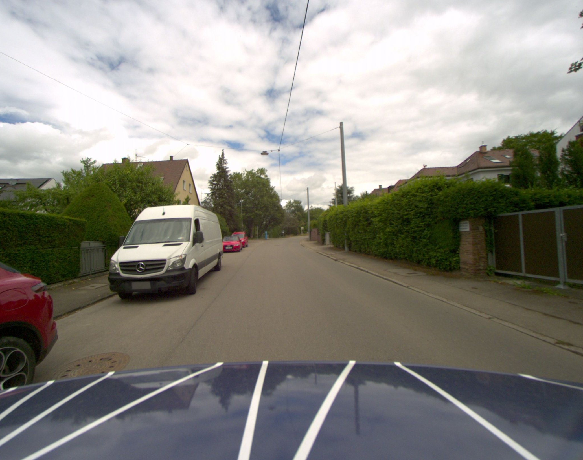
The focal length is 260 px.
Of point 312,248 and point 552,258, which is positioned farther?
point 312,248

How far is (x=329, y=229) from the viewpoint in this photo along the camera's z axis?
884 inches

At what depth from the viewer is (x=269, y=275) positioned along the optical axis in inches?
395

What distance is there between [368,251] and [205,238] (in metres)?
9.68

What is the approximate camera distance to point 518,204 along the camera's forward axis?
7.48 m

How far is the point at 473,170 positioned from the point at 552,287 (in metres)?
31.5

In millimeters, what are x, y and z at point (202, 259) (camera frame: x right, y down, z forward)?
(-2790, 902, 7668)

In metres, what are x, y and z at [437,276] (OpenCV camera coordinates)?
(4.75, 1.57, 9.08)

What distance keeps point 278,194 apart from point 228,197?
22498 millimetres

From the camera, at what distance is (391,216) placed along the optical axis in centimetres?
1128

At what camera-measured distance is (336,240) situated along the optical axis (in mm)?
21259

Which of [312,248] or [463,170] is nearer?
[312,248]

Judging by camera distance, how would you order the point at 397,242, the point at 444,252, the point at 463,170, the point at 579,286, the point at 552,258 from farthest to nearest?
the point at 463,170
the point at 397,242
the point at 444,252
the point at 552,258
the point at 579,286

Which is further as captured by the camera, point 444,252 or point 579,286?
point 444,252

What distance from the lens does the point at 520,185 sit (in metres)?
10.1

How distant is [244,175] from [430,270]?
5328 centimetres

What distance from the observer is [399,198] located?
1085 cm

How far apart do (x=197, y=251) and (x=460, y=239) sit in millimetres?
7701

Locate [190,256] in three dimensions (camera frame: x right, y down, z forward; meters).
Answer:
(-2.70, 0.69, 6.52)

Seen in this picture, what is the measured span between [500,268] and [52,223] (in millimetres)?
12515

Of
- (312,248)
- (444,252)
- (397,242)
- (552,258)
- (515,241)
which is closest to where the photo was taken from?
(552,258)

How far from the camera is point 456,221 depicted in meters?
7.88

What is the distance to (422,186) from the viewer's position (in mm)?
9445
